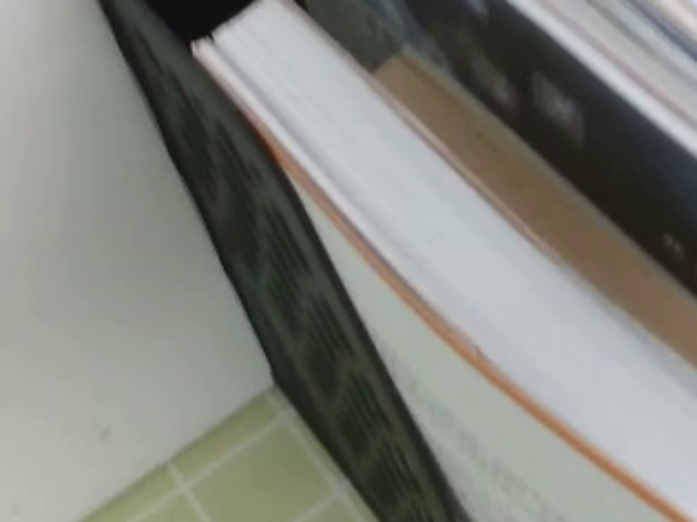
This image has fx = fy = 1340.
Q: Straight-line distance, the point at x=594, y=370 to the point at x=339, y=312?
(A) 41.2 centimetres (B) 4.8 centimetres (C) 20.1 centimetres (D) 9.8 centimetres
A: (D)
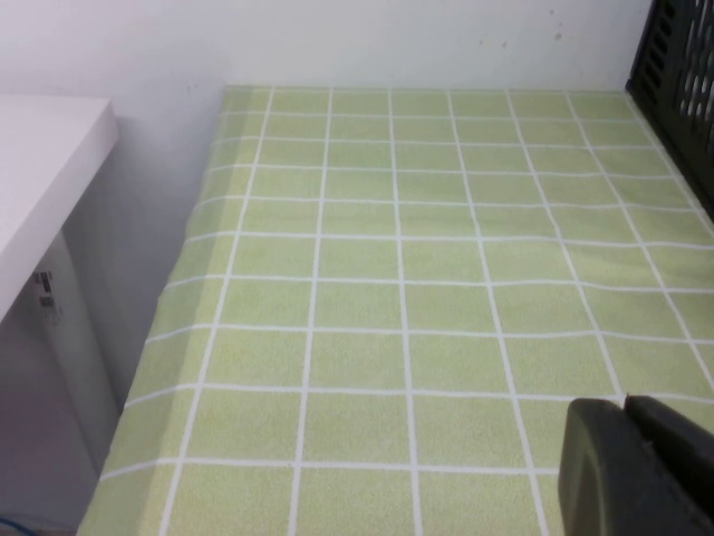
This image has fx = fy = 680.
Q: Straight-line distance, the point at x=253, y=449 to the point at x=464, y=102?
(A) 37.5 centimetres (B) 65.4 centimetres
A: (A)
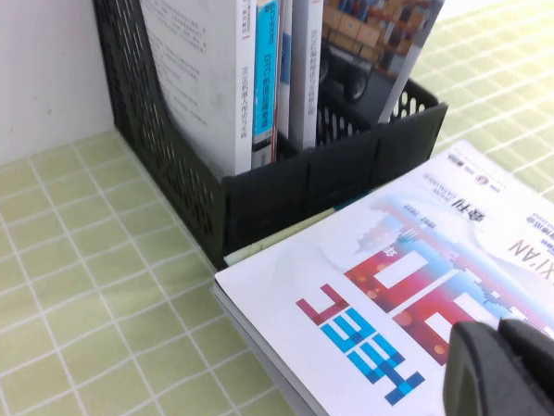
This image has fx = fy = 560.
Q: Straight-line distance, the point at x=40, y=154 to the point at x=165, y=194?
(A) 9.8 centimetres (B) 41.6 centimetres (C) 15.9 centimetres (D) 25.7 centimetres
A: (C)
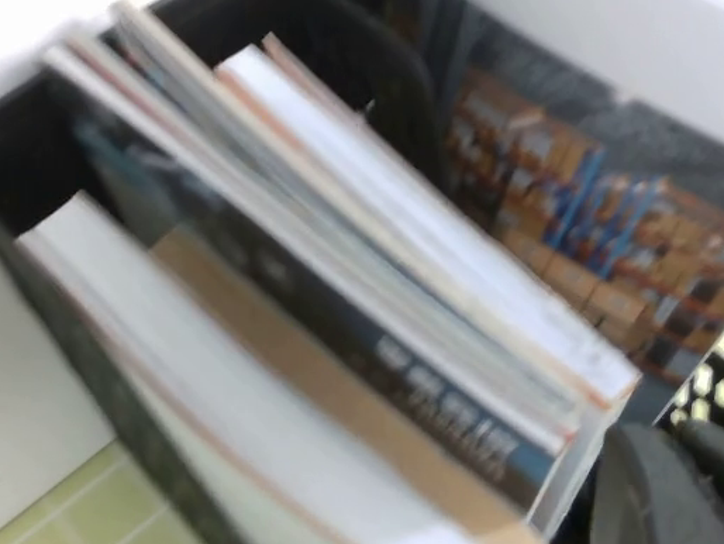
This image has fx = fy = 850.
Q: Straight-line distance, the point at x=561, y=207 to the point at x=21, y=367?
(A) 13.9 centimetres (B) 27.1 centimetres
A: (B)
